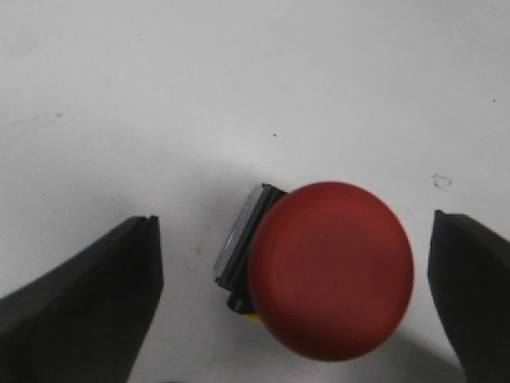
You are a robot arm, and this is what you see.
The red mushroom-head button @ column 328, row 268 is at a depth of 10 cm.
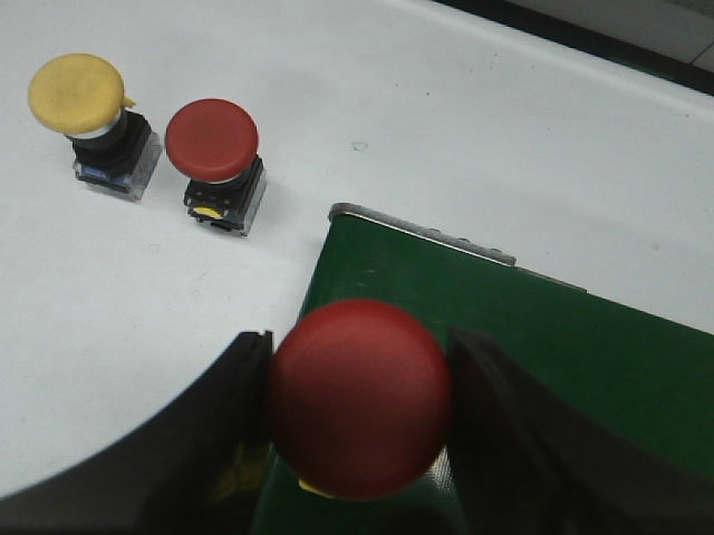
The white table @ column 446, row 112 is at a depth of 33 cm.
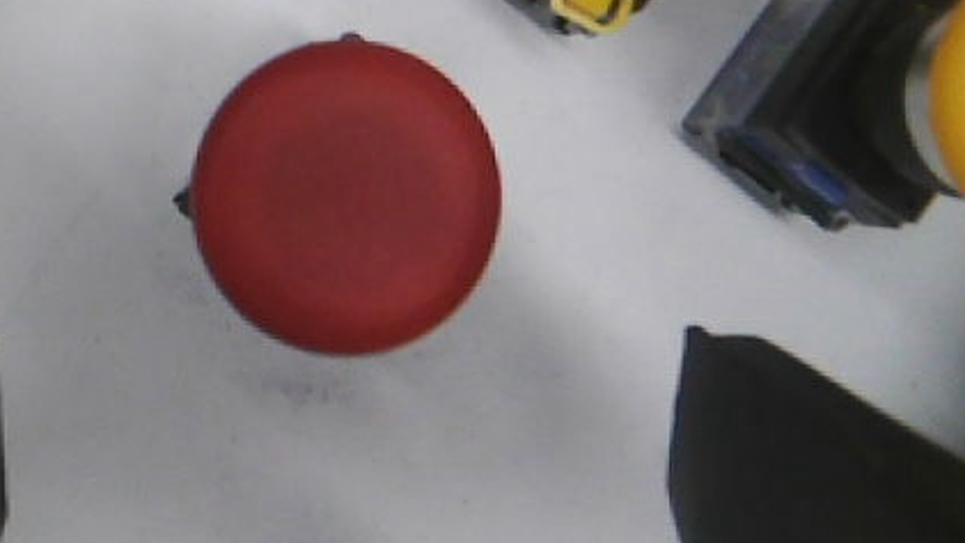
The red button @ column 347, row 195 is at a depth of 13 cm.
